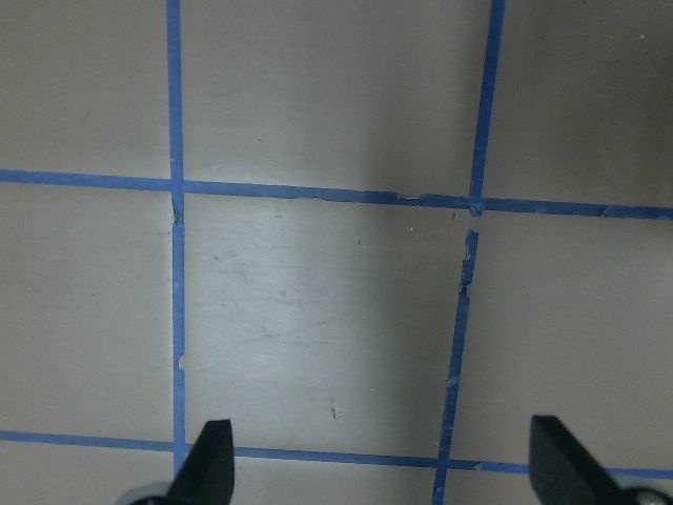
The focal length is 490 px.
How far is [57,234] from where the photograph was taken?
404 mm

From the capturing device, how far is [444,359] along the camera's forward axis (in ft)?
1.39

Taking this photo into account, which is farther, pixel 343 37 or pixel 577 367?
pixel 577 367

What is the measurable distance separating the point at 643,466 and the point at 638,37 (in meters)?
0.37

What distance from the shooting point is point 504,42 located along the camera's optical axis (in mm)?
364

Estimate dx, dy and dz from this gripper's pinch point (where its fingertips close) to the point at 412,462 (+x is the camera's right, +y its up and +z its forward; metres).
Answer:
(0.055, -0.133, 0.287)

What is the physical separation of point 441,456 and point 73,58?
0.45 meters

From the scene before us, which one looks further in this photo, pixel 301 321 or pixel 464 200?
pixel 301 321

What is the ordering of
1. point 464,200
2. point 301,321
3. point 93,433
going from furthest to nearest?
point 93,433 → point 301,321 → point 464,200

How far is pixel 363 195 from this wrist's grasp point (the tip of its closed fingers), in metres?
0.25

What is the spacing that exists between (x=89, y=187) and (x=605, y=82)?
0.41 meters

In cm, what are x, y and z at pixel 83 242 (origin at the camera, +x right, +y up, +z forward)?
(-21.3, 1.0, 40.5)

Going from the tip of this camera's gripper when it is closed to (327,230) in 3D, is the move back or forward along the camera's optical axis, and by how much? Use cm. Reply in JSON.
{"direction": "forward", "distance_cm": 23.9}

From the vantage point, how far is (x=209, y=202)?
15.58 inches

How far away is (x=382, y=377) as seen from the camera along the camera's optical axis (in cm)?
42.8

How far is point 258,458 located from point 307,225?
8.75 inches

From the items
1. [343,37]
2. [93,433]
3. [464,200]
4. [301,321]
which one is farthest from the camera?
[93,433]

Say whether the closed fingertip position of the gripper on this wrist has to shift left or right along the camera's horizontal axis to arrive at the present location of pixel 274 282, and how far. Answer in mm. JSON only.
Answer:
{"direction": "left", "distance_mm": 67}

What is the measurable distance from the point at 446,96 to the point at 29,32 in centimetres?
32.0

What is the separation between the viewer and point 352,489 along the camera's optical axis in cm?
45.4

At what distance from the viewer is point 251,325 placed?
41.9 centimetres

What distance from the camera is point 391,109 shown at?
1.236 feet

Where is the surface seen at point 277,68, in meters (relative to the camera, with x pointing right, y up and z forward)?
(-0.047, 0.141, 0.371)

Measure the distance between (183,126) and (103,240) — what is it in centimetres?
11.7

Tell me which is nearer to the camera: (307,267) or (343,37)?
(343,37)

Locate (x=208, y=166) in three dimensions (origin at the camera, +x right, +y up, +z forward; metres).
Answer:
(-0.104, 0.070, 0.389)

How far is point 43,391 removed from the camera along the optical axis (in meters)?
0.44
